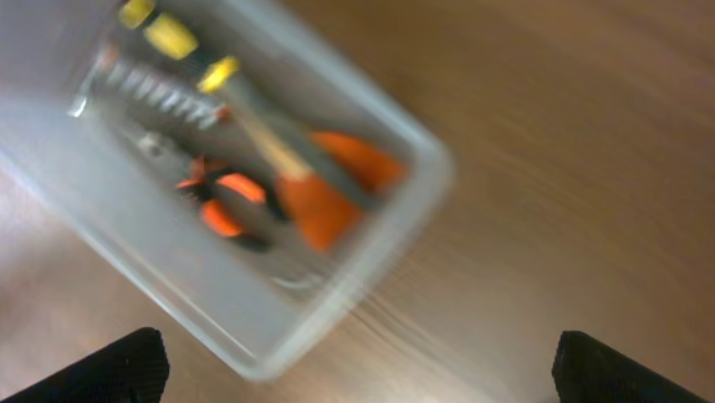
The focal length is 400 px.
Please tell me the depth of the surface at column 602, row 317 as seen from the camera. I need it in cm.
30.7 centimeters

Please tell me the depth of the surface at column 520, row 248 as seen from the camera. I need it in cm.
31.3 centimeters

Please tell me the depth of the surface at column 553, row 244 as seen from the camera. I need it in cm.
30.9 centimeters

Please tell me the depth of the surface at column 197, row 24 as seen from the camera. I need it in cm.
33.8 centimeters

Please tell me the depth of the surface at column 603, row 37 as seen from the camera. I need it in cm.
29.3 centimeters

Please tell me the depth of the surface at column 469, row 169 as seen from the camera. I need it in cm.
31.4 centimeters

